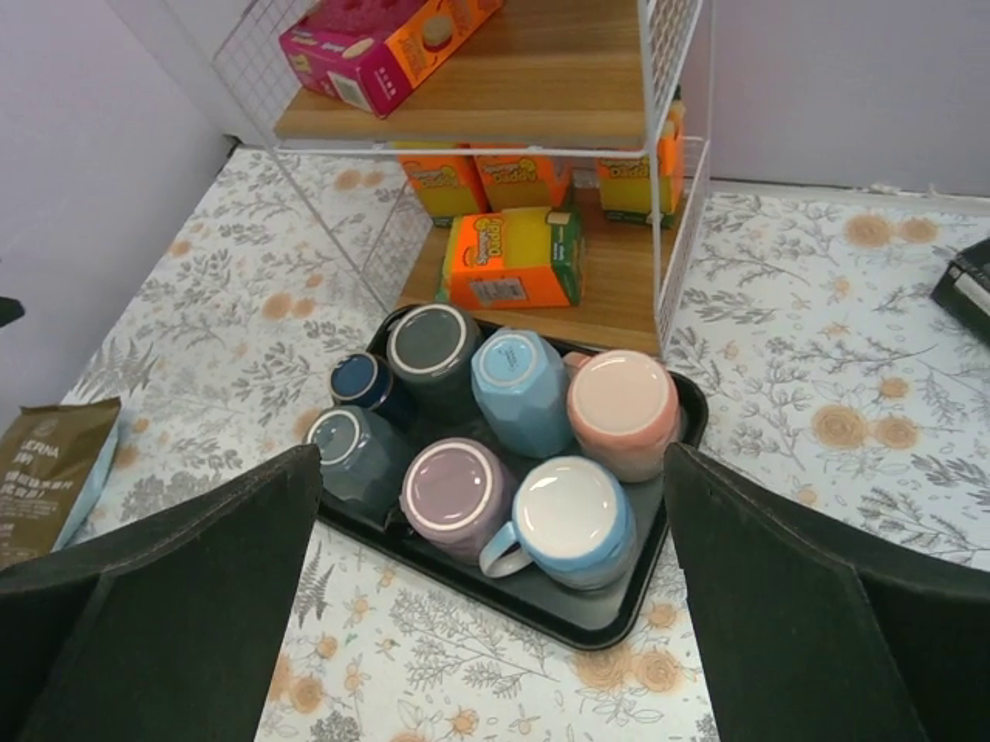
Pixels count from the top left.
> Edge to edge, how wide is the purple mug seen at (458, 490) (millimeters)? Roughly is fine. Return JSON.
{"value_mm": 84}
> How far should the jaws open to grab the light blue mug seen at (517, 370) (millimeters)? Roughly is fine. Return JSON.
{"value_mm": 74}
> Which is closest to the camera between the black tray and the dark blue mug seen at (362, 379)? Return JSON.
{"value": "black tray"}
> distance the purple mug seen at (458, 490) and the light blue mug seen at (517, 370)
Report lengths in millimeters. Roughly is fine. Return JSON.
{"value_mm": 103}
